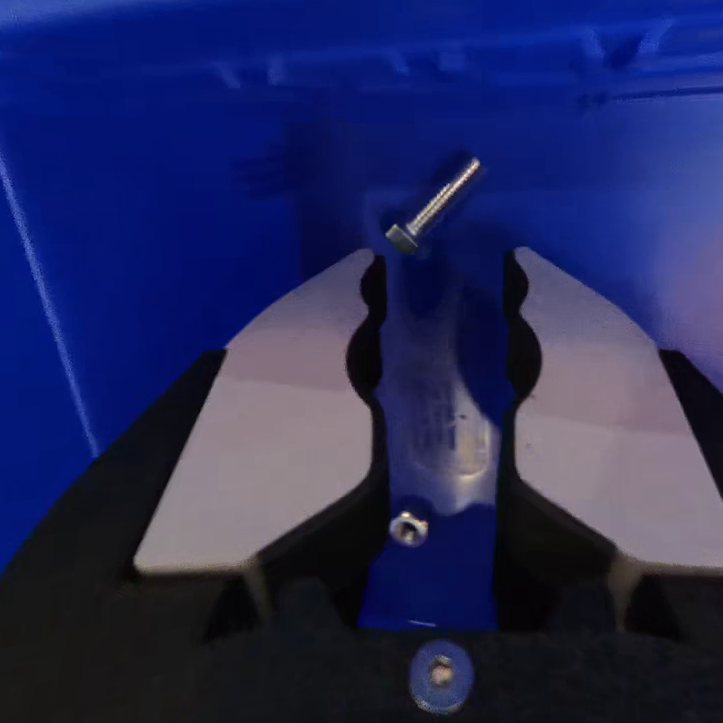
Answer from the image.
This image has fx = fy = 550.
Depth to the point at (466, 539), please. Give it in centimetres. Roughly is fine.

Depth: 19 centimetres.

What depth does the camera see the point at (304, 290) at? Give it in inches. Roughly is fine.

Somewhere near 4 inches.

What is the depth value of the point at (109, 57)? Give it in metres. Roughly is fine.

Close to 0.07 metres.

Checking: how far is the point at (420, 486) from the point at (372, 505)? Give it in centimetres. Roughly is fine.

Just about 12 centimetres.

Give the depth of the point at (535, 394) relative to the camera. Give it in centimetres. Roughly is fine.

It's 8 centimetres away.

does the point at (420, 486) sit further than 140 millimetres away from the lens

yes

